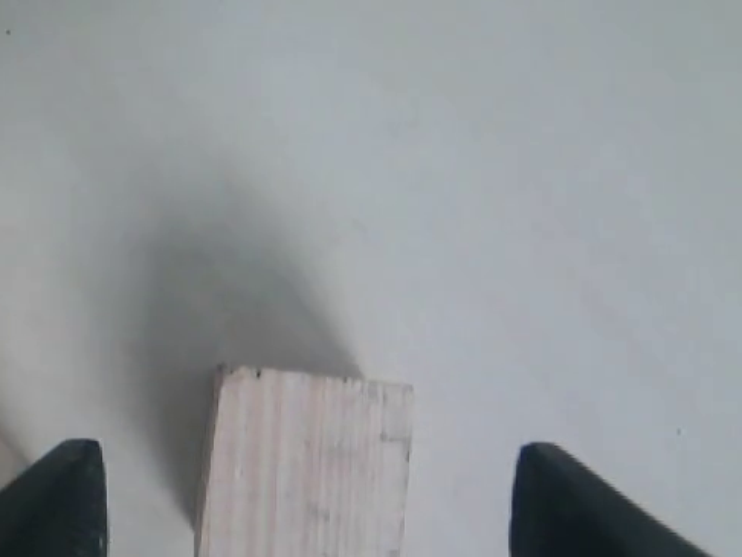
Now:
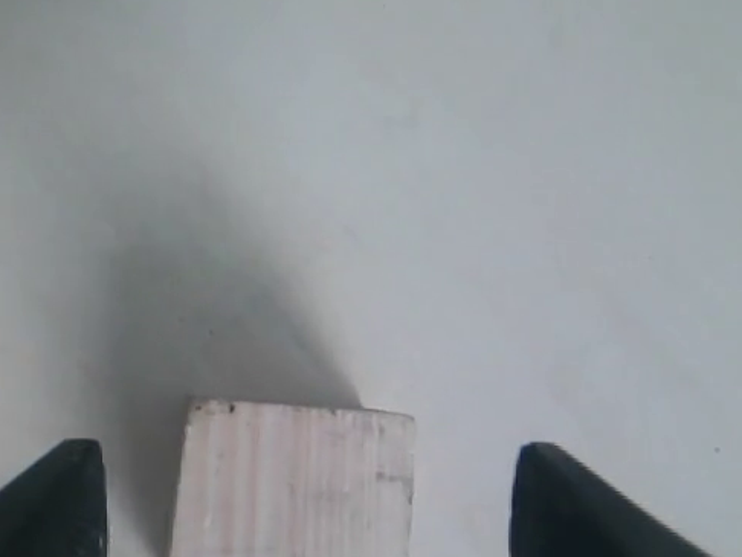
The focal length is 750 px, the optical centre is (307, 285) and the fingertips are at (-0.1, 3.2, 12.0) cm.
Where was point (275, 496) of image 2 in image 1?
[294, 450]
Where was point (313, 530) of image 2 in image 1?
[326, 481]
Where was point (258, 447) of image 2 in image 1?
[281, 408]
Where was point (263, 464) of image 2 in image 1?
[284, 422]
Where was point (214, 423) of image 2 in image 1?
[243, 386]
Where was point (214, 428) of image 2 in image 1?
[243, 390]
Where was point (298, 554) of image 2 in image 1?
[313, 501]
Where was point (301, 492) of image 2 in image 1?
[316, 447]
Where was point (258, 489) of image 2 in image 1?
[280, 443]
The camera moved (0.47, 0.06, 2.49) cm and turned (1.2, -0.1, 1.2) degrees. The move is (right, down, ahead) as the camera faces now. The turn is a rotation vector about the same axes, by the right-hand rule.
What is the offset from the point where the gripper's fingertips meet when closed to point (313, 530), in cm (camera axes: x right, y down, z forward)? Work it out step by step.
Same point in image 1: (326, 481)
Lens distortion: small
With the camera's turn undone = (326, 481) rotated by (-1.2, 0.1, -1.2) degrees = (332, 497)
Parallax in y = 497 − 530 = -33 px
Pixels from centre = 497 − 285 = 212 px
Depth = (focal length × move down − pixels from centre × move ahead) ÷ parallax = (750 × 0.06 − 212 × 2.49) ÷ (-33) = (45 − 527.88) ÷ (-33) = -482.88 ÷ (-33) = 14.6 cm
Right of the camera = (x − centre x) × depth ÷ focal length = (313 − 307) × 14.6 ÷ 750 = 0.1 cm
Down from the camera = (y − centre y) × depth ÷ focal length = (530 − 285) × 14.6 ÷ 750 = 4.8 cm
Offset = (right, down, depth) − fingertips = (0.1, 4.8, 14.6) − (-0.1, 3.2, 12.0) = (0.2, 1.6, 2.6) cm
Between the fingers? no
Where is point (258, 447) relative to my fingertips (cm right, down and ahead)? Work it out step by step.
Same point in image 1: (281, 408)
Lens distortion: small
With the camera's turn undone = (281, 408) rotated by (-1.2, 0.1, -1.2) degrees = (285, 425)
Parallax in x = 285 − 258 = 27 px
Pixels from centre = 285 − 307 = -22 px
Depth = (focal length × move right − pixels from centre × move ahead) ÷ parallax = (750 × 0.47 − (-22) × 2.49) ÷ 27 = (352.5 − (-54.78)) ÷ 27 = 407.28 ÷ 27 = 15.1 cm
Right of the camera = (x − centre x) × depth ÷ focal length = (258 − 307) × 15.1 ÷ 750 = -1.0 cm
Down from the camera = (y − centre y) × depth ÷ focal length = (447 − 285) × 15.1 ÷ 750 = 3.3 cm
Offset = (right, down, depth) − fingertips = (-1.0, 3.3, 15.1) − (-0.1, 3.2, 12.0) = (-0.9, 0.1, 3.1) cm
Between the fingers? no
